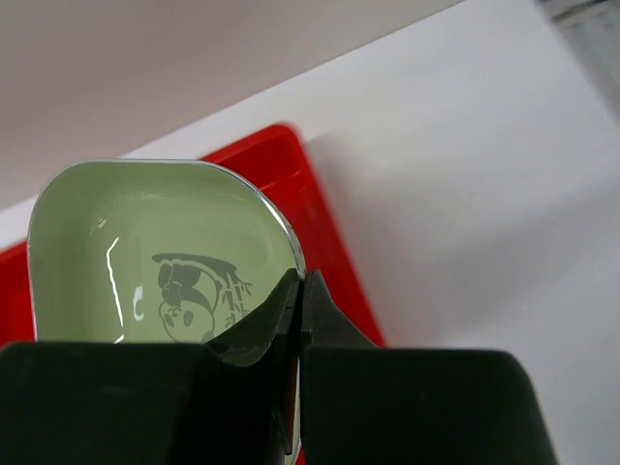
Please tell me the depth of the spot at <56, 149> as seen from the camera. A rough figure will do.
Depth: 41 centimeters.
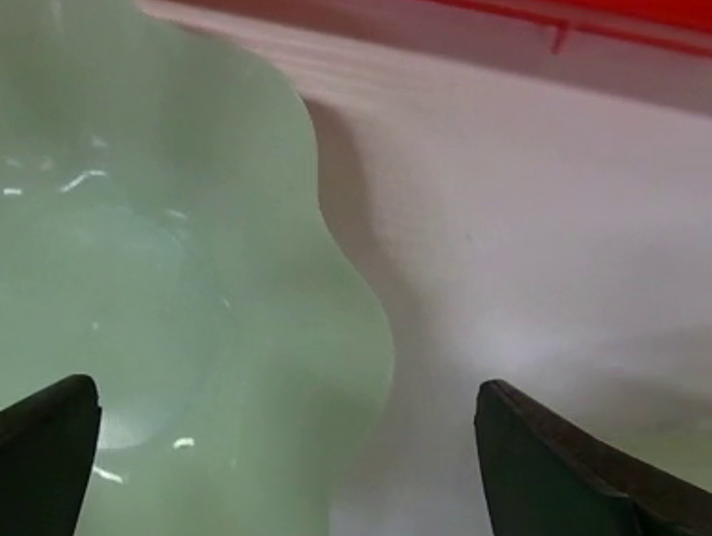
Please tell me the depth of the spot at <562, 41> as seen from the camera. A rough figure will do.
Depth: 25 centimeters.
